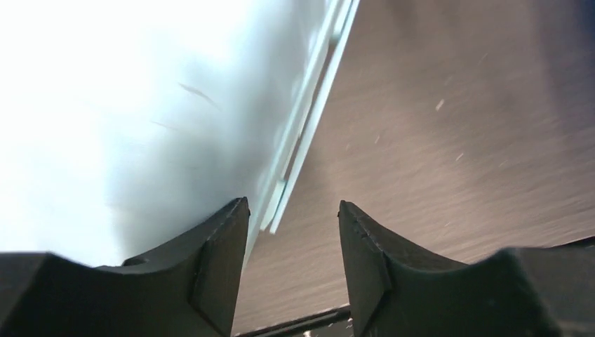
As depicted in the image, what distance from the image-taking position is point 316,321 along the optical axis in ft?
1.151

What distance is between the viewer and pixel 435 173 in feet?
1.131

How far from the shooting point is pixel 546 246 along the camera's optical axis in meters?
0.343

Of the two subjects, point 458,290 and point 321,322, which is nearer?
point 458,290

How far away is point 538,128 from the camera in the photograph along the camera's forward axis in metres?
0.341

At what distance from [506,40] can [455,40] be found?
0.058m

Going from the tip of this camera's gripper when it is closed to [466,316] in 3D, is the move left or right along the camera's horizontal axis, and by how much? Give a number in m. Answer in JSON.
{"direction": "right", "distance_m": 0.027}

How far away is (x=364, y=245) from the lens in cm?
9.3

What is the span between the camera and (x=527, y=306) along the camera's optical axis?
0.103 ft

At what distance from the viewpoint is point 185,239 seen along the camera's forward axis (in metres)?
0.091

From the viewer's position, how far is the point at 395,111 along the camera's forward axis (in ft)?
1.129

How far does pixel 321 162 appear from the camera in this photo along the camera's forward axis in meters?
0.347

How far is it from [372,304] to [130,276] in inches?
2.33

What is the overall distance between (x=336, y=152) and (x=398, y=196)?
8.8 cm

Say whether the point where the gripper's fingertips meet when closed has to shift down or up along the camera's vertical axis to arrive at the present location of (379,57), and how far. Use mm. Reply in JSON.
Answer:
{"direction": "up", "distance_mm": 144}

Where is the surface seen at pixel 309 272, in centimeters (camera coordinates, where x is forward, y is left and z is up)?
(35.0, -1.4, -11.9)

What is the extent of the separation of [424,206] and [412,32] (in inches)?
7.78

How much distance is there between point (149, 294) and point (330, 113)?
1.026 feet

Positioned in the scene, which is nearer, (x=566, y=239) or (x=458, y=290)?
(x=458, y=290)

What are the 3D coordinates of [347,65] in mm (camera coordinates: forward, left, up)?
(344, -57, 117)

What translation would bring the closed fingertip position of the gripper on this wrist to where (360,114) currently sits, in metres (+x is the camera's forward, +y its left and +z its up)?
(0.195, -0.075, 0.080)

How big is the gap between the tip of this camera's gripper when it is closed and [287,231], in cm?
20.7

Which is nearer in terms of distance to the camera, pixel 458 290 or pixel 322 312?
pixel 458 290

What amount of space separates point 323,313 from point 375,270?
0.998 ft

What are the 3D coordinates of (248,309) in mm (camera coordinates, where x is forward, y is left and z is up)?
(352, 57, -163)
